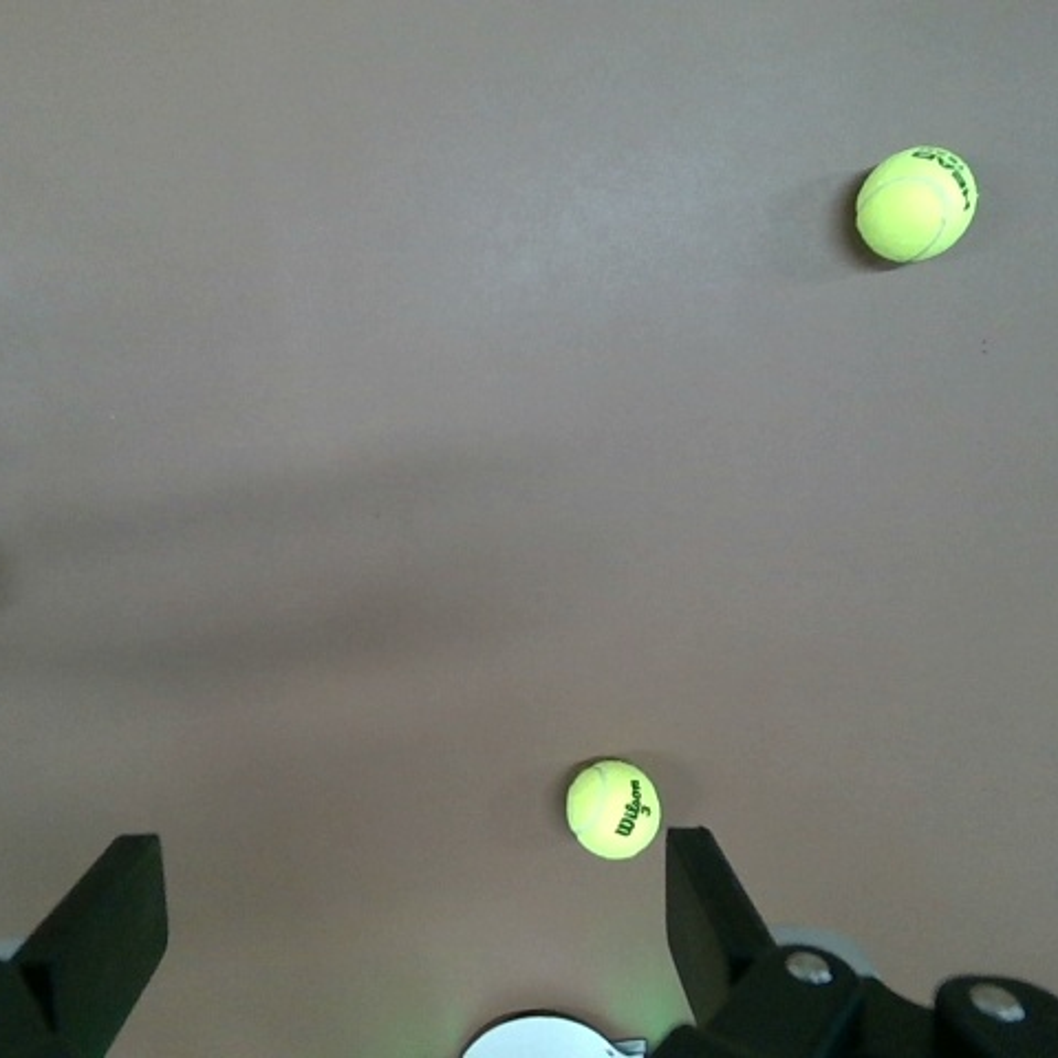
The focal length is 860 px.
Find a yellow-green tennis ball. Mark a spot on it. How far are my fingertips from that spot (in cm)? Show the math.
Where the fingertips would meet: pixel (416, 843), depth ≈ 16.4 cm
Yellow-green tennis ball: pixel (915, 203), depth ≈ 50.8 cm
Ahead = object depth − fingertip depth = 50.8 − 16.4 = 34.4 cm
Right of the fingertips ≈ 27.7 cm
Down from the fingertips ≈ -25.7 cm
Total distance = √(ahead² + right² + down²) = √(34.4² + 27.7² + (-25.7)²) = 51.1 cm
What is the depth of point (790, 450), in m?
0.600
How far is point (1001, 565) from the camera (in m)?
0.617
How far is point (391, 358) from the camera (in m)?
0.589
